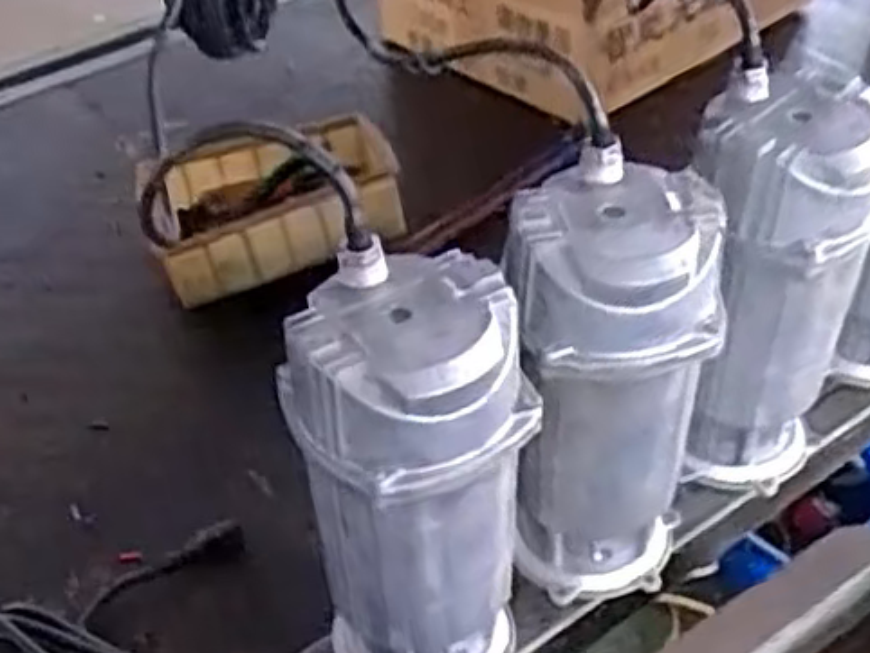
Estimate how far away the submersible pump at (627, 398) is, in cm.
75.5
